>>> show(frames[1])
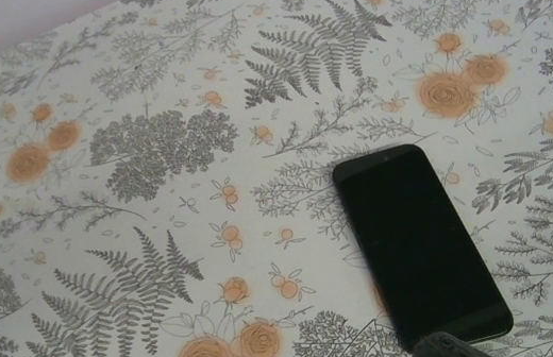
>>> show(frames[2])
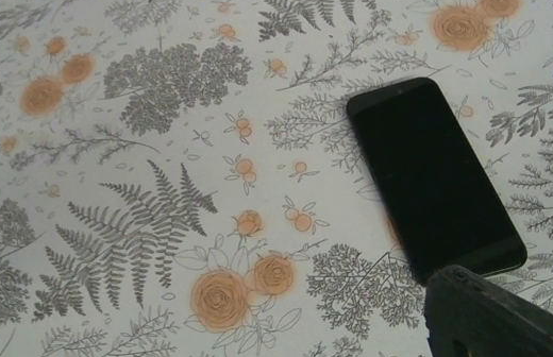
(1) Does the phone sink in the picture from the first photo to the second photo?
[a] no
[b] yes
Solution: a
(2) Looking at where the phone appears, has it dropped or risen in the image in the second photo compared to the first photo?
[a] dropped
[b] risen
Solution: b
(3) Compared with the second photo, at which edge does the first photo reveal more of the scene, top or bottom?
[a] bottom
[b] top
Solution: b
